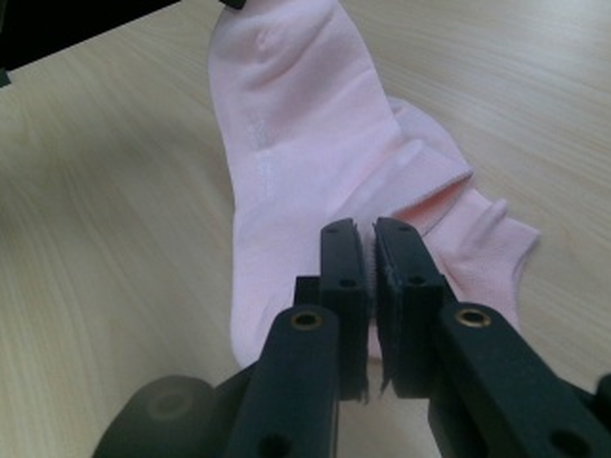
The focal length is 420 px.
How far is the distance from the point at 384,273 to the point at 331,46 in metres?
0.142

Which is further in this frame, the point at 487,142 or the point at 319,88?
the point at 487,142

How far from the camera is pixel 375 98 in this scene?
0.619 ft

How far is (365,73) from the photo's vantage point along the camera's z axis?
0.192 metres

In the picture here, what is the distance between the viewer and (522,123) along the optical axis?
236 mm

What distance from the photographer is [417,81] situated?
0.938 ft

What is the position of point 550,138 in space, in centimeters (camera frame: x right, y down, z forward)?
(13.7, -5.1, 22.3)

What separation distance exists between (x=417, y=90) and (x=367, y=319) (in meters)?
0.238

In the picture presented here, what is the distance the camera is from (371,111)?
18.7 centimetres

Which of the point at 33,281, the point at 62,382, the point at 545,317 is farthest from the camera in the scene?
the point at 33,281

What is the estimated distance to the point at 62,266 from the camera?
23.0 cm

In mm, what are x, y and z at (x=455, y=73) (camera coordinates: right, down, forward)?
(105, -109, 284)

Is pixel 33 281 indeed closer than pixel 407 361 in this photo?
No

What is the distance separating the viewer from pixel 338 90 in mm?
194

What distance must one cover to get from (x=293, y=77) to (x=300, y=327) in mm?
153

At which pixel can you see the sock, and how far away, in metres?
(298, 142), 0.194 metres

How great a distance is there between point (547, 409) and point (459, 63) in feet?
0.952

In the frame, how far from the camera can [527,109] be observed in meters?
0.243
